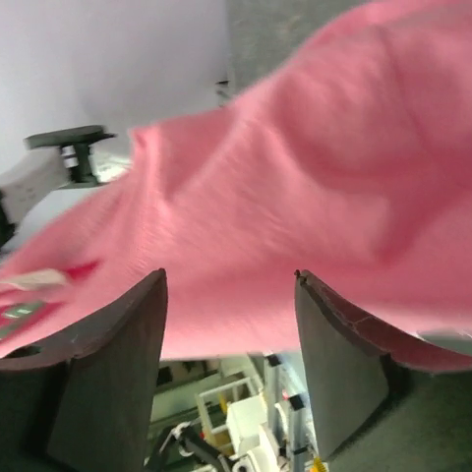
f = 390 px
how far the pink fabric at column 383, row 166 from gripper fingers
I need it in metres. A rough figure will do. Leave out the unit.
Answer:
0.10
